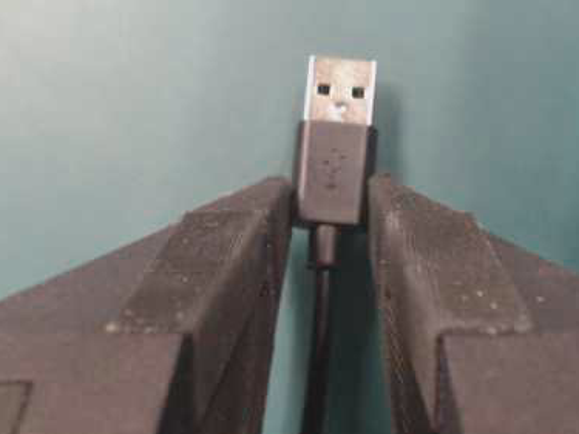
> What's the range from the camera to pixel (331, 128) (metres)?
0.160
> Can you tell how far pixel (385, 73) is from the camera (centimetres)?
16.3
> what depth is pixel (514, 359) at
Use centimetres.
7.9
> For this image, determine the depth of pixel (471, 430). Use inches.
2.8
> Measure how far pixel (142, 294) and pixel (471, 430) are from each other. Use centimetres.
3.5
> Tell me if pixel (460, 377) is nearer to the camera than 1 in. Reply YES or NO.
NO.
